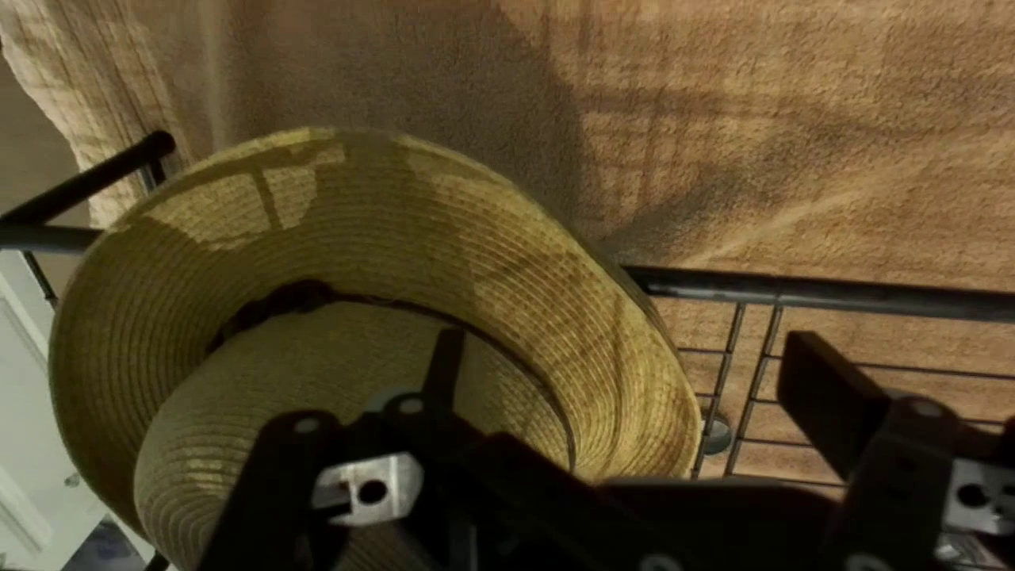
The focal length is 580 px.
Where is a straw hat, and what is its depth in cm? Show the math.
Position in the image: (354, 236)
Edge pixels: (52, 385), (625, 276)
Apparent span = √((625 − 52)² + (385 − 276)²) = 583 px
Physical span ≈ 25.9 cm
Depth = focal length × physical span / apparent span = 580 × 25.9 / 583 = 25.8 cm
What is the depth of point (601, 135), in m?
0.376
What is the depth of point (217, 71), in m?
0.383
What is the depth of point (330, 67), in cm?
37.3
